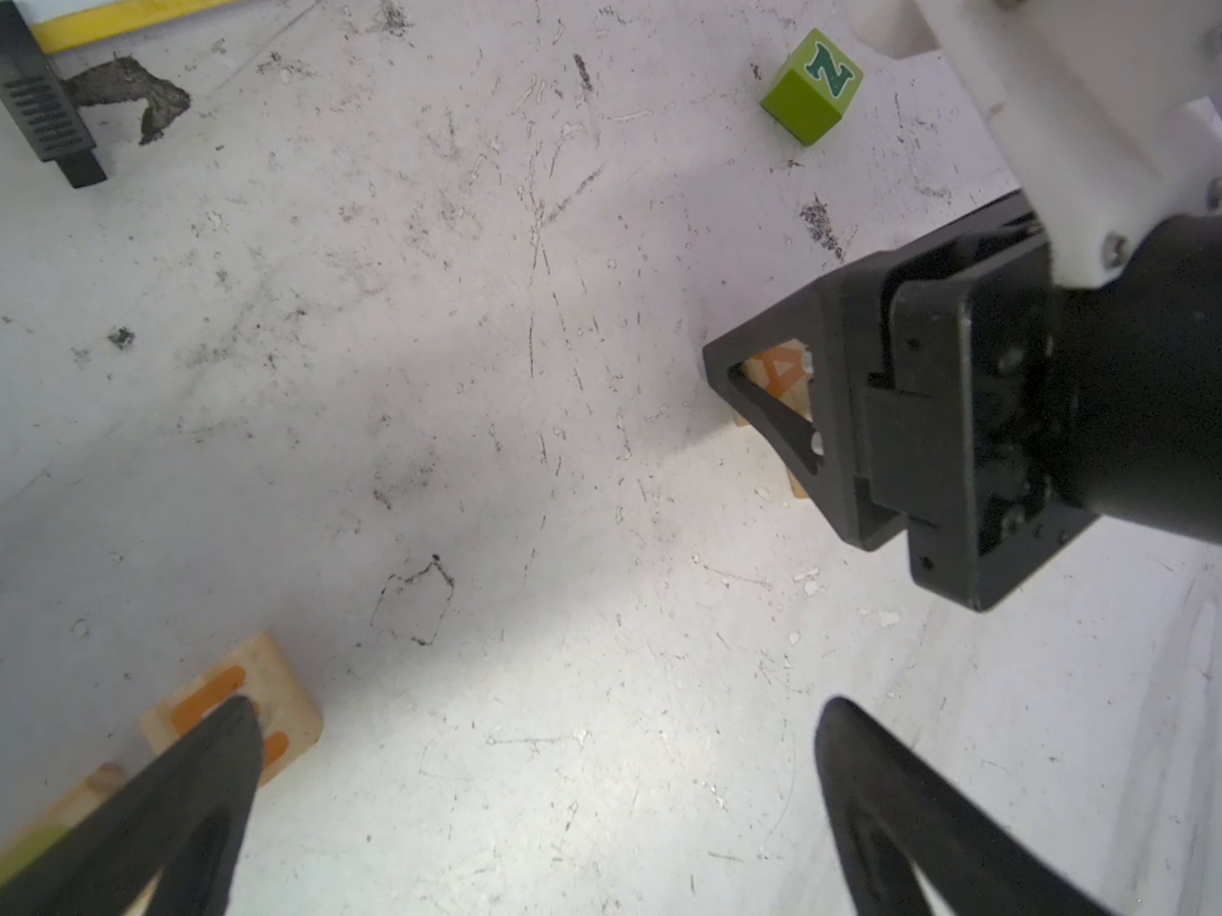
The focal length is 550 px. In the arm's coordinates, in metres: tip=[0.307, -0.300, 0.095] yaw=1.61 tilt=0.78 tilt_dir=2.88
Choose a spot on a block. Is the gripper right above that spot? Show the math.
Block: pixel (255, 675)
Spot straight below the gripper: (476, 665)
Offset right in the picture ≈ -0.058 m
Offset up in the picture ≈ 0.002 m
Picture right, in the arm's axes = (cos(yaw), sin(yaw)) = (cos(1.61), sin(1.61)) = (-0.039, 0.999)
Picture up, in the arm's axes = (-sin(yaw), cos(yaw)) = (-0.999, -0.039)
Move = offset right · picture right + offset up · picture up = -0.058 · (-0.039, 0.999) + 0.002 · (-0.999, -0.039) = (0.000, -0.058) m
Goal = tip + move = (0.307, -0.300) + (0.000, -0.058) = (0.307, -0.358) m
Length of the move = √(0.000² + (-0.058)²) = 0.058 m
Lined up (within 0.02 m)? 0.058 ≥ 0.02, so no
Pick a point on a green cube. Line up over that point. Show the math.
Green cube: pixel (807, 101)
Spot straight below the gripper: (476, 665)
Offset right in the picture ≈ 0.130 m
Offset up in the picture ≈ 0.203 m
Picture right, in the arm's axes = (cos(yaw), sin(yaw)) = (cos(1.61), sin(1.61)) = (-0.039, 0.999)
Picture up, in the arm's axes = (-sin(yaw), cos(yaw)) = (-0.999, -0.039)
Move = offset right · picture right + offset up · picture up = 0.130 · (-0.039, 0.999) + 0.203 · (-0.999, -0.039) = (-0.208, 0.122) m
Goal = tip + move = (0.307, -0.300) + (-0.208, 0.122) = (0.099, -0.178) m
Length of the move = √((-0.208)² + 0.122²) = 0.241 m
Lined up already (within 0.02 m)? 0.241 ≥ 0.02, so no
